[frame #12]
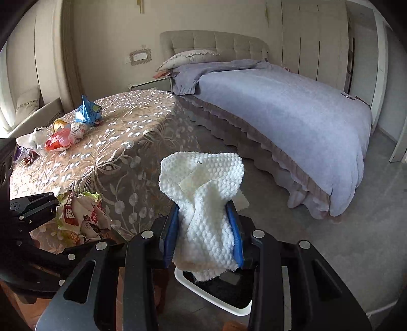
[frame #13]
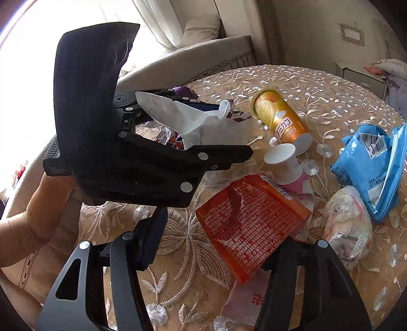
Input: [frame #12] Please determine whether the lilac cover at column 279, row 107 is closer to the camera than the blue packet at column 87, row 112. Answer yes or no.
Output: No
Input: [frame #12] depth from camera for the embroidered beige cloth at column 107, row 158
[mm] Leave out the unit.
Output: 216
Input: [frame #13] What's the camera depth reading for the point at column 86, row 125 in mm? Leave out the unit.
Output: 60
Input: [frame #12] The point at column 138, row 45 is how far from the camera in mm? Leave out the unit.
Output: 1352
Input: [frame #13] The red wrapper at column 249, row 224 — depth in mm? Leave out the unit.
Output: 83
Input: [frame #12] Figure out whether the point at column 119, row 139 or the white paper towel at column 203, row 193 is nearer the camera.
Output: white paper towel at column 203, row 193
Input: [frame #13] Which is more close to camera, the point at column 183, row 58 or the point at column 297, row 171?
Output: point at column 297, row 171
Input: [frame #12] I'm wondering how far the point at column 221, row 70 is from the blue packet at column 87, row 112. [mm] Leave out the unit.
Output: 1315
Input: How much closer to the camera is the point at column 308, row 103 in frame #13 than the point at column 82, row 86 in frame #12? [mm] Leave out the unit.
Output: 1030
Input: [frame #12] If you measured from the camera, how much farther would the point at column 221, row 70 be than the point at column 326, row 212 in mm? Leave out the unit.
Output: 774
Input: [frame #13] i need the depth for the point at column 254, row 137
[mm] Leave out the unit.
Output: 202
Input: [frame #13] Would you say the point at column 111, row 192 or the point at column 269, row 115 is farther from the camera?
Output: point at column 269, row 115
